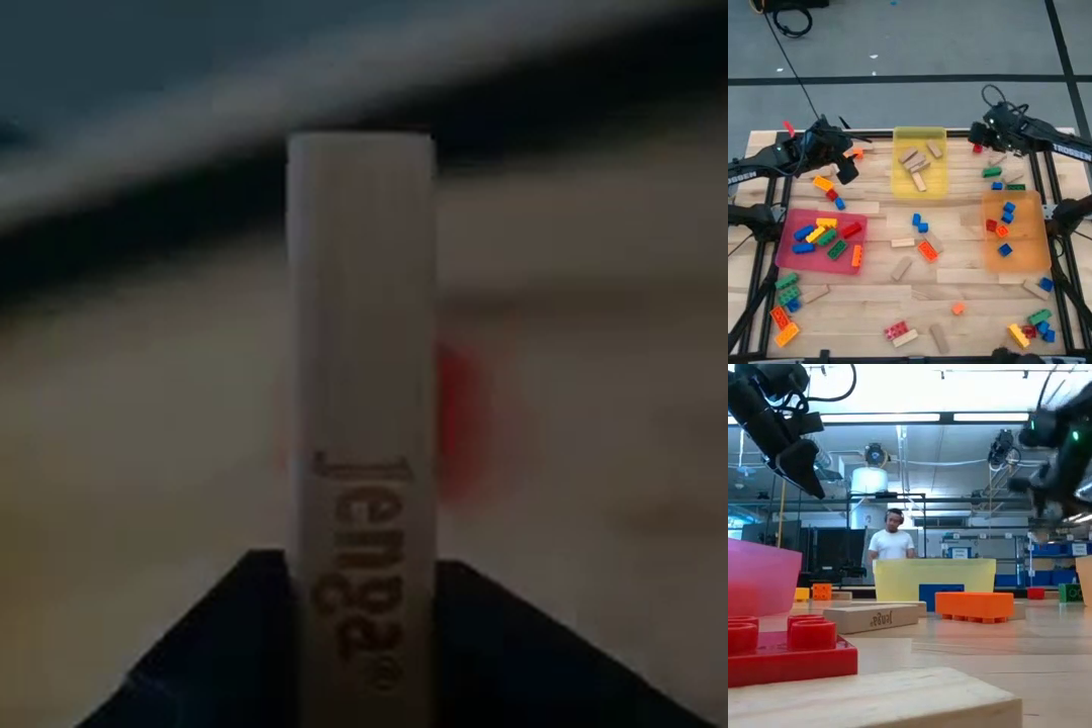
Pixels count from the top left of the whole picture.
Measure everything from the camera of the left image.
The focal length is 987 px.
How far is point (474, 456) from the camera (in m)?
0.215
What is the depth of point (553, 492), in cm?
20.8
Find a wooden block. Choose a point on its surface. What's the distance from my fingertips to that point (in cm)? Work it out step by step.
Where the fingertips would meet: at (365, 590), depth ≈ 10.9 cm
Wooden block: at (362, 484), depth ≈ 9.6 cm
Forward = object depth - fingertip depth = 9.6 - 10.9 = -1.3 cm
Right of the fingertips ≈ -0.1 cm
Down from the fingertips ≈ -1.3 cm
Total distance = √(forward² + right² + down²) = √((-1.3)² + (-0.1)² + (-1.3)²) = 1.8 cm
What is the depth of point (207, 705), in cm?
7.0
